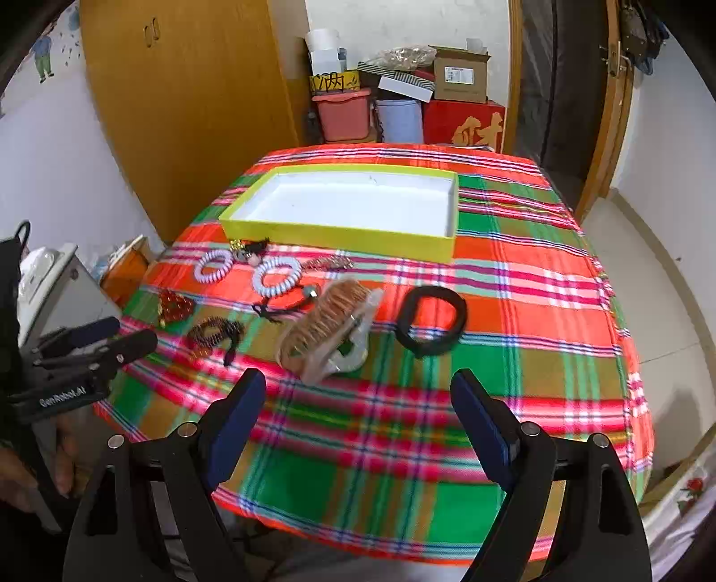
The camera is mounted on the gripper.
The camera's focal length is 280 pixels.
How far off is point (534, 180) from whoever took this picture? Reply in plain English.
Estimated at 0.360 m.
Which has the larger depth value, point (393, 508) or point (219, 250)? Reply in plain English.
My answer is point (219, 250).
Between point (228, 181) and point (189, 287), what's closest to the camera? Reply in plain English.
Point (189, 287).
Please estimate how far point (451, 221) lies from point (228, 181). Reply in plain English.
About 0.907 m, straight-line.
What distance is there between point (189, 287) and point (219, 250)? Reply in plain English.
The distance is about 0.065 m.
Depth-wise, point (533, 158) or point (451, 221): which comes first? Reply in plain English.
Looks like point (451, 221).
